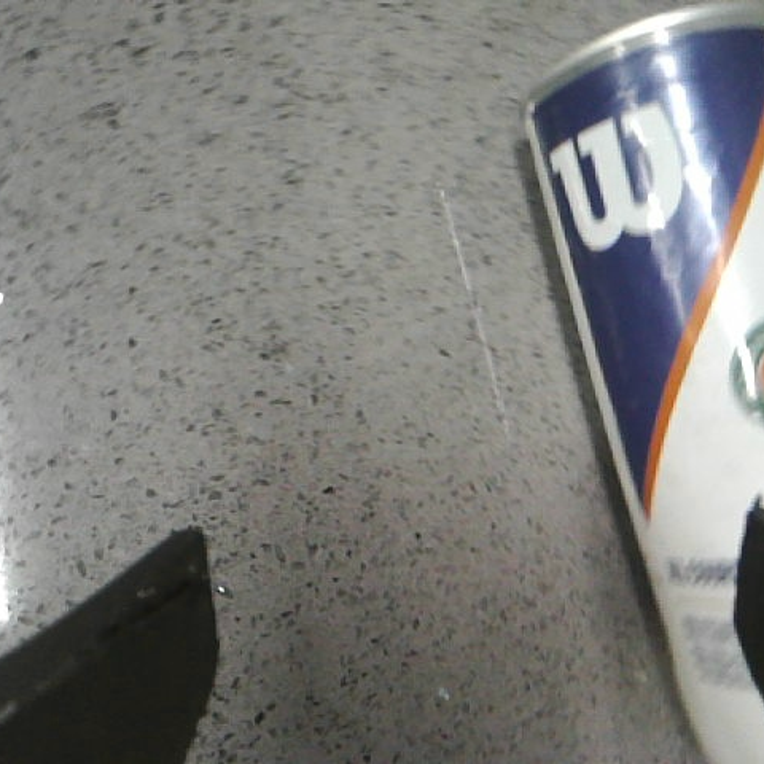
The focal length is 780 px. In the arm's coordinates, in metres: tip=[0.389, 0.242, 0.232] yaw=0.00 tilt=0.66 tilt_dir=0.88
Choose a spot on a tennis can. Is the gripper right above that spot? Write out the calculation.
Tennis can: pixel (709, 293)
Going straight down, the gripper lands at: (301, 534)
Gap right in the image ≈ 0.080 m
Gap up in the image ≈ 0.056 m
Image right, in the arm's axes = (cos(yaw), sin(yaw)) = (cos(0.00), sin(0.00)) = (1.000, 0.000)
Image up, in the arm's axes = (-sin(yaw), cos(yaw)) = (0.000, 1.000)
Move = gap right · image right + gap up · image up = 0.080 · (1.000, 0.000) + 0.056 · (0.000, 1.000) = (0.080, 0.056) m
Goal = tip + move = (0.389, 0.242) + (0.080, 0.056) = (0.469, 0.298) m
Length of the move = √(0.080² + 0.056²) = 0.098 m
Lined up (within 0.02 m)? 0.098 ≥ 0.02, so no
